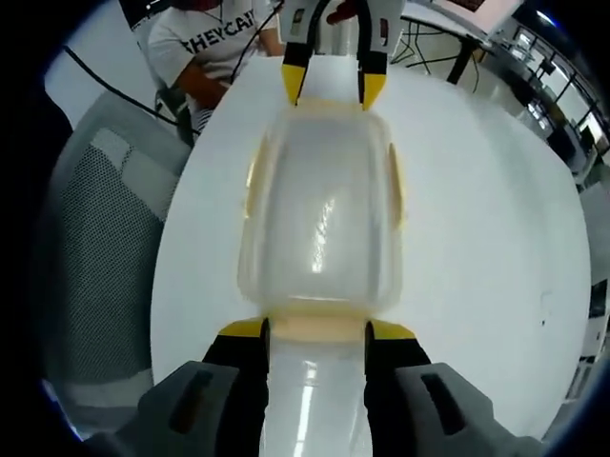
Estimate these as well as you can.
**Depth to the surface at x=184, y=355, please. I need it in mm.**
Approximately 159 mm

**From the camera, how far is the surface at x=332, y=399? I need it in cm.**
Approximately 14.6 cm

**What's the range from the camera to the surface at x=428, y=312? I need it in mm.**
Approximately 167 mm

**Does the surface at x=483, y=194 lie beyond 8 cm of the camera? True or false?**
True

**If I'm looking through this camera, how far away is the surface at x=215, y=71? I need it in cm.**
Approximately 41.4 cm

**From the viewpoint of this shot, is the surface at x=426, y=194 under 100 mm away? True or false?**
False

